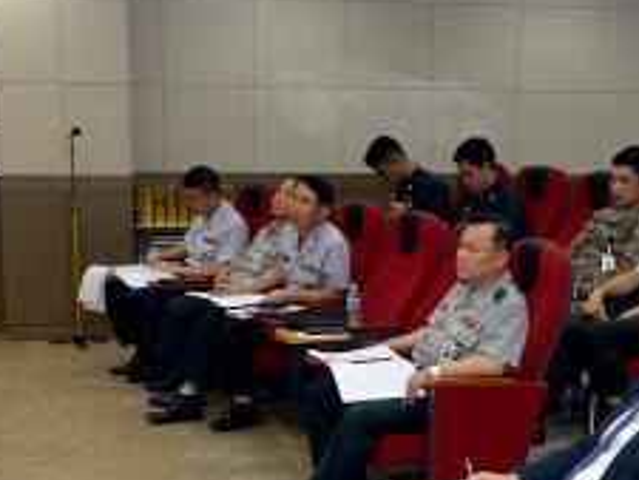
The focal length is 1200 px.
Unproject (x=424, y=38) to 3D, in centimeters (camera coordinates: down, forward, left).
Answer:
(-134, 822, -71)

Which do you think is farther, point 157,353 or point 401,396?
point 157,353

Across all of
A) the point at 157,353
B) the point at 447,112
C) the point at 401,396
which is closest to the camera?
the point at 401,396

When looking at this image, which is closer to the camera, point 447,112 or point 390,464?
point 390,464

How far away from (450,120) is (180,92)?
1.83 m

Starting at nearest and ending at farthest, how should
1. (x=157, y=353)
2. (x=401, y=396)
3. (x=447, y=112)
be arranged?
1. (x=401, y=396)
2. (x=157, y=353)
3. (x=447, y=112)

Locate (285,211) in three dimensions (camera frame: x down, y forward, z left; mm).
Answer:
(-129, 5838, 162)

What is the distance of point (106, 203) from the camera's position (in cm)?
757

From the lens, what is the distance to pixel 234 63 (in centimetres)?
804

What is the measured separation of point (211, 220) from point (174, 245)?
0.67 meters

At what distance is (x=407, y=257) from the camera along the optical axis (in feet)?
17.5

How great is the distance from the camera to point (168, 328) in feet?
19.1

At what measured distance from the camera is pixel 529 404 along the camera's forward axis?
3.90m

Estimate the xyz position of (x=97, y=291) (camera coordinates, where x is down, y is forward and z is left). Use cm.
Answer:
(29, 665, 122)

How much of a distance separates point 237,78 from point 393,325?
3.30 m

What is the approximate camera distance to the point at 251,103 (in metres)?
8.08

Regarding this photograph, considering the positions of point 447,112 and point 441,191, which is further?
point 447,112

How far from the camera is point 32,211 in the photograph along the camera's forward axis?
752 cm

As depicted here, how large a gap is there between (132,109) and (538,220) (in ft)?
9.02

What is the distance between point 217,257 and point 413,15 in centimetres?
261

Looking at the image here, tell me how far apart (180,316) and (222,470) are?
1.21 metres

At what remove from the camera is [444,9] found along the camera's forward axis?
823cm

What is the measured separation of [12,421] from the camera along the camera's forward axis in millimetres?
5558
